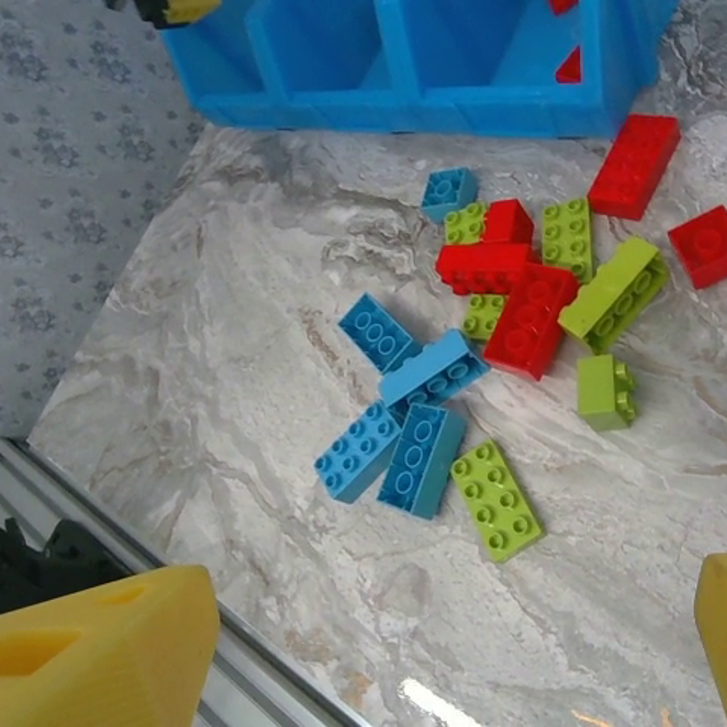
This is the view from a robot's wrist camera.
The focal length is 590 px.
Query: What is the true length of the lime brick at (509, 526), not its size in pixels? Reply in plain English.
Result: It's about 6 cm long.
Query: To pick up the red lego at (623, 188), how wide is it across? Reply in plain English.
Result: I'd estimate 4 cm.
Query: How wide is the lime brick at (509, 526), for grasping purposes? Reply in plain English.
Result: Approximately 3 cm.
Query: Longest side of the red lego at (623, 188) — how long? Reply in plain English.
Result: Approximately 7 cm.
